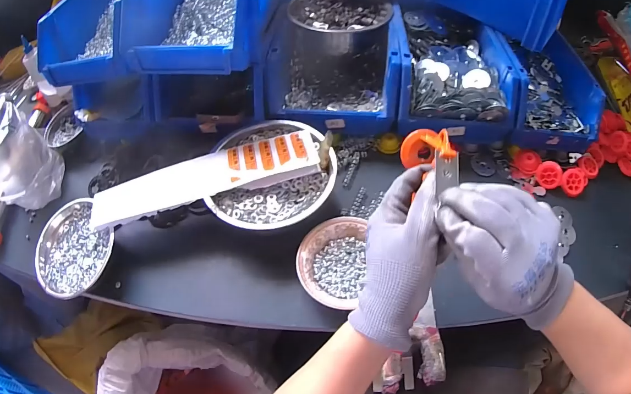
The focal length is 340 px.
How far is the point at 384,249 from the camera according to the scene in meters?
0.255

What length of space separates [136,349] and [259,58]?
529 mm

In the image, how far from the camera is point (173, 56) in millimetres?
403

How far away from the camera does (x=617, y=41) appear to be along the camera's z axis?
0.537 meters

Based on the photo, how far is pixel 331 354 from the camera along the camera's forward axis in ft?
0.841

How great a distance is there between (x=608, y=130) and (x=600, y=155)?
10.0 centimetres

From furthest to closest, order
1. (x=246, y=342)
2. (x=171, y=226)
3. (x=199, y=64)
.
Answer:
(x=246, y=342), (x=171, y=226), (x=199, y=64)

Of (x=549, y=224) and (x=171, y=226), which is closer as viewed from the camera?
(x=549, y=224)

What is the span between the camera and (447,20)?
24.61 inches

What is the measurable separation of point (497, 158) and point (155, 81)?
609 millimetres

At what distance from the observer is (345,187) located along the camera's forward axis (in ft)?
1.694

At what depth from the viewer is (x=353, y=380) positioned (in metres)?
0.255

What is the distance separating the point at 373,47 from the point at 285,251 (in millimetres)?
475

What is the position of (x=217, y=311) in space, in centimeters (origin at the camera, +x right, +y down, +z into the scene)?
(-13.2, 15.5, 42.2)

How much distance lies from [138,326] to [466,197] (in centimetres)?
93.4

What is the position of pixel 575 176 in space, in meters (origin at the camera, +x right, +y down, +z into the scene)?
(0.468, -0.029, 0.478)

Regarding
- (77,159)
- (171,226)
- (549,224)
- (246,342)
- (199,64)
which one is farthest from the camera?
(246,342)

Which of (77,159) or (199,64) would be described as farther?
(77,159)

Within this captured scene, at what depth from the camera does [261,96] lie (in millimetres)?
494

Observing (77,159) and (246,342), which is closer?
(77,159)

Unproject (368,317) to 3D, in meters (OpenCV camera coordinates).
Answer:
(0.039, 0.092, 0.242)

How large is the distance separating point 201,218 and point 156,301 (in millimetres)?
148

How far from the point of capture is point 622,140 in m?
0.486
